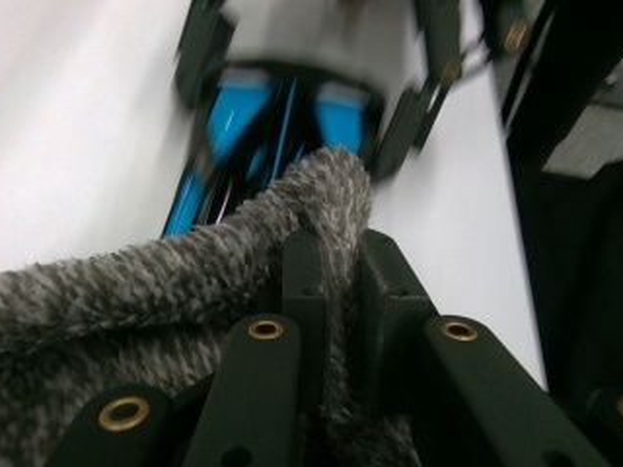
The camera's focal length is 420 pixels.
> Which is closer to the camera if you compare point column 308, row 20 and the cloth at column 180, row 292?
The cloth at column 180, row 292
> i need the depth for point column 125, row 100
180 mm
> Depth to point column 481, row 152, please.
188 mm
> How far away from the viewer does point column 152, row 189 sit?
162 mm
